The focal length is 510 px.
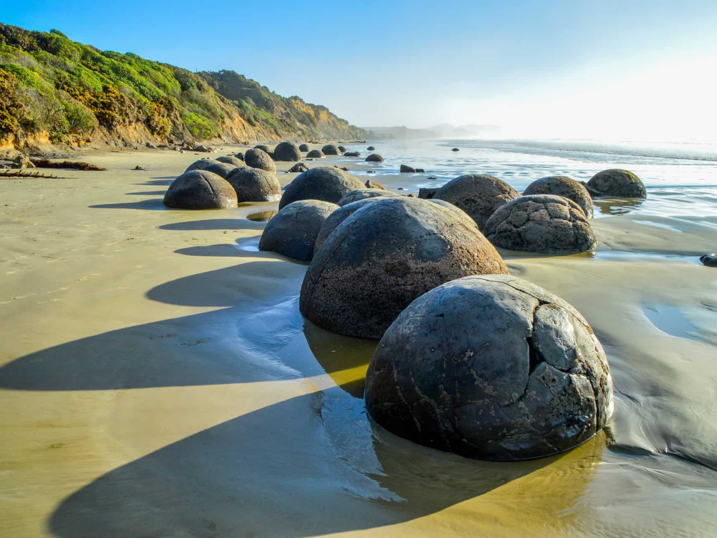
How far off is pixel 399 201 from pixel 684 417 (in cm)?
249

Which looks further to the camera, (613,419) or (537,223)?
(537,223)

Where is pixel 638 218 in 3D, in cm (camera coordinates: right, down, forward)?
(545, -99, 988)

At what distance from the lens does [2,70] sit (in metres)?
18.5

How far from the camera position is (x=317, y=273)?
4.41 meters

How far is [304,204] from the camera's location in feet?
23.2

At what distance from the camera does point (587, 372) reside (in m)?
2.66

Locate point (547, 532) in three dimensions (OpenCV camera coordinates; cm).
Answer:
(77, 108, 209)

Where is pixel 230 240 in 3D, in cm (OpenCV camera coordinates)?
(-190, -43, 768)

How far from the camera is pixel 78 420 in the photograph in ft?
9.09

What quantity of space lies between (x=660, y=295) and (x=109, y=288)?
5429 mm

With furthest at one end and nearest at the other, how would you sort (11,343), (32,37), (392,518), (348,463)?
(32,37)
(11,343)
(348,463)
(392,518)

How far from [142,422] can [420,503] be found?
5.03 feet

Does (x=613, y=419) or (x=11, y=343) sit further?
(x=11, y=343)

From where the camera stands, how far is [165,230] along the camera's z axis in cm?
812

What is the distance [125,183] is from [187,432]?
12.7 metres

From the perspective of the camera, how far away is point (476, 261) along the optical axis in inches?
163

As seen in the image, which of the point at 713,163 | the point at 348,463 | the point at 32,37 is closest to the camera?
the point at 348,463

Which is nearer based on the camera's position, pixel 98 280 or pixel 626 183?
pixel 98 280

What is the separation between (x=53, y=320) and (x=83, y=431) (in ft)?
5.99

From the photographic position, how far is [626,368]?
352 cm

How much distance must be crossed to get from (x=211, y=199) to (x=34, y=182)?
16.9ft

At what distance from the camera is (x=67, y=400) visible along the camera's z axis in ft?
9.77
